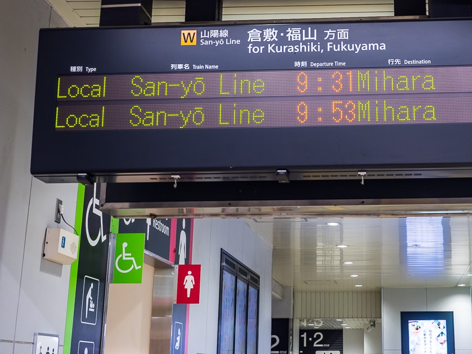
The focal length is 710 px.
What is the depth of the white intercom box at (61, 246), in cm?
381.6
